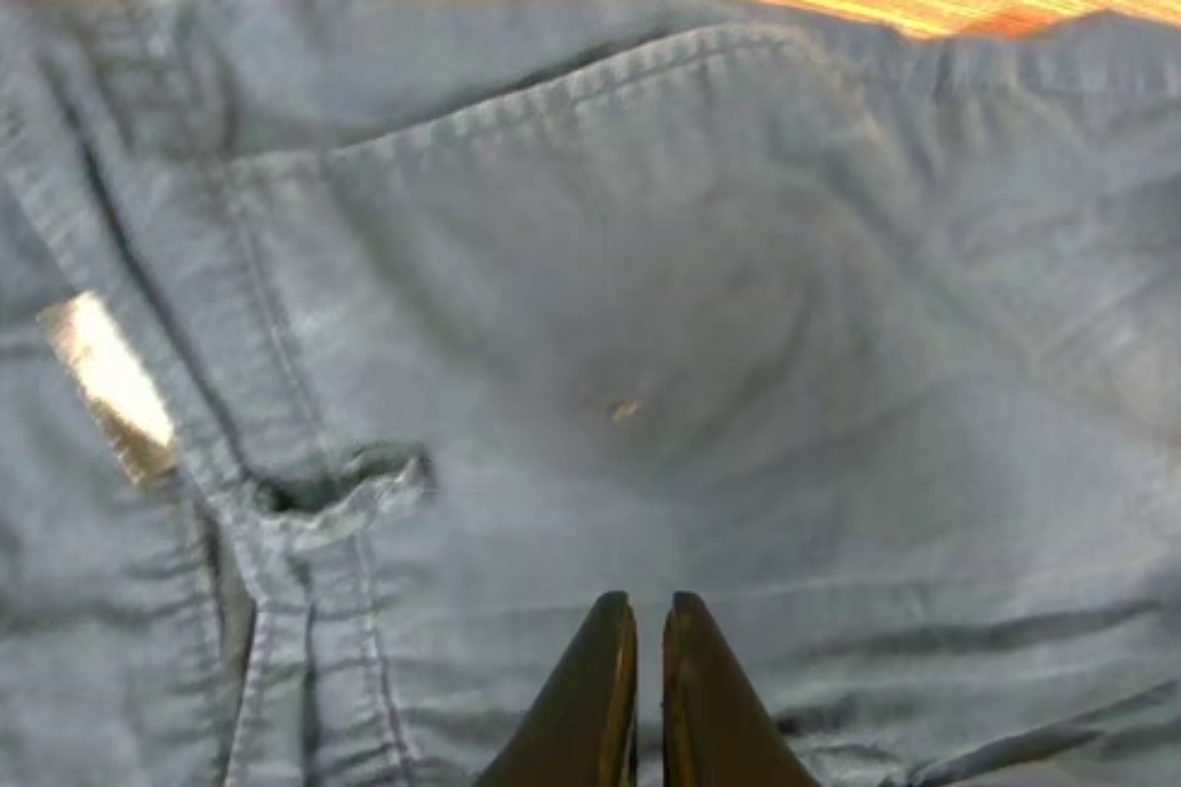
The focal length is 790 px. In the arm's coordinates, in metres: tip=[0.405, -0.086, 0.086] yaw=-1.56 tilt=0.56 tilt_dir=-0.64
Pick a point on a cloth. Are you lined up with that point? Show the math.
Cloth: at (647, 291)
Spot straight below the gripper: (500, 479)
Error right in the image ≈ 0.037 m
Error up in the image ≈ 0.048 m
Image right, in the arm's axes = (cos(yaw), sin(yaw)) = (cos(-1.56), sin(-1.56)) = (0.011, -1.000)
Image up, in the arm's axes = (-sin(yaw), cos(yaw)) = (1.000, 0.011)
Move = error right × image right + error up × image up = 0.037 × (0.011, -1.000) + 0.048 × (1.000, 0.011) = (0.048, -0.036) m
Target = tip + move = (0.405, -0.086) + (0.048, -0.036) = (0.453, -0.122) m
Distance to move = √(0.048² + (-0.036)²) = 0.060 m
Lined up (within 0.02 m)? 0.060 ≥ 0.02, so no
